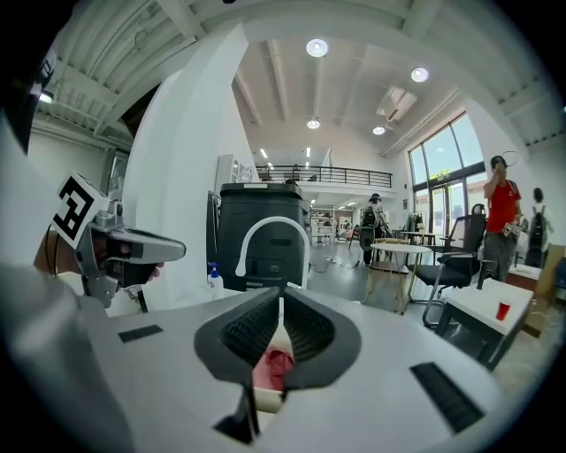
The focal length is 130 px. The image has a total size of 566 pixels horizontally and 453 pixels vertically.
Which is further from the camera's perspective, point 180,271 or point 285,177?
point 285,177

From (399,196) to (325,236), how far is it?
368.8cm

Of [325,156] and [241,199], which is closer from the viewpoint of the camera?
[241,199]

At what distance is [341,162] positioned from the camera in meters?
5.33

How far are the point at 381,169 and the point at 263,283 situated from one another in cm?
677.3

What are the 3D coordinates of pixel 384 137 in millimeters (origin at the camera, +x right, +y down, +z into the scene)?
(4344, -3758, 4389)

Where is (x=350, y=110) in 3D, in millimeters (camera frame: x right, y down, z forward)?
(2448, -4206, 3734)

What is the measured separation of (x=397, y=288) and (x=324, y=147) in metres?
5.83

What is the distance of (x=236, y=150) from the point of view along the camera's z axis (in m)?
2.57

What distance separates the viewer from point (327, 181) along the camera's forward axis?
5600 millimetres

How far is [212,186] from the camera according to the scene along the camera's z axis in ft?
6.42

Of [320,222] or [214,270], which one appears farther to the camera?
[320,222]

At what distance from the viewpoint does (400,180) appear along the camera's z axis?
444.4 cm

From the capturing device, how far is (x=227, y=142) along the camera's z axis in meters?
2.20

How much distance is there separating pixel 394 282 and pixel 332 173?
5258 millimetres

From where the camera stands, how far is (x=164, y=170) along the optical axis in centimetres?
35.0

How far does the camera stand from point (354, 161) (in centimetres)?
517.0
